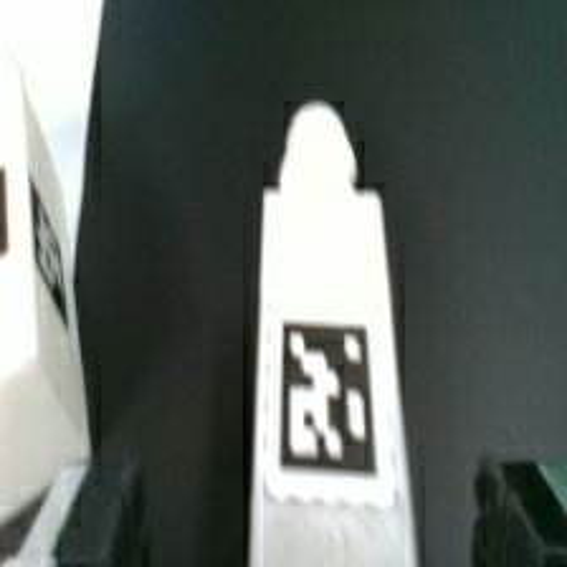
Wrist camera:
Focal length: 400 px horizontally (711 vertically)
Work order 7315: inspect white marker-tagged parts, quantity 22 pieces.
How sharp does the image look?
Fairly blurry and low resolution.
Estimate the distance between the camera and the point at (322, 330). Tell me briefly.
Its depth is about 8.7 centimeters.
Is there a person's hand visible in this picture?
No, no hand is visible.
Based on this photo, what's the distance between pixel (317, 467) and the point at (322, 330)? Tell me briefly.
1.8 centimeters or so.
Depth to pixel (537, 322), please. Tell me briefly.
Depth: 12.4 centimeters.
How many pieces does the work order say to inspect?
The work order says to inspect 22 pieces.
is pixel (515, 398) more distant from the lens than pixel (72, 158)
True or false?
False
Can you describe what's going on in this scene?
A long white object with a rounded tip lies on a dark surface, with a black-and-white square marker on it. Another white object with dark markers is partly visible on the left, and dark gripper fingers show at the bottom corners.
